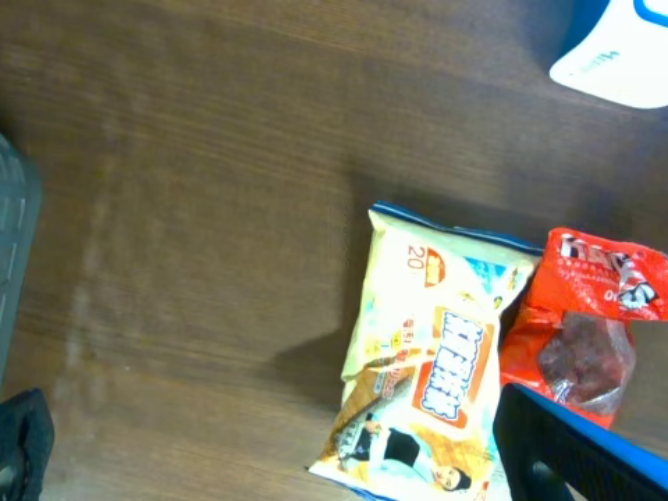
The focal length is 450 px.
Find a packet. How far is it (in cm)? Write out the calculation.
Pixel: (409, 450)
Edge pixels: (352, 345), (498, 378)
Apparent span = sqrt((498 - 352)**2 + (378 - 345)**2) = 150 px
Real span ~ 10.4 cm
Depth = focal length * real span / apparent span = 450 * 10.4 / 150 = 31.2 cm
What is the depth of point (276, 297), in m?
0.356
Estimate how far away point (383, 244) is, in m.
0.320
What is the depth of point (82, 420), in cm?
36.6
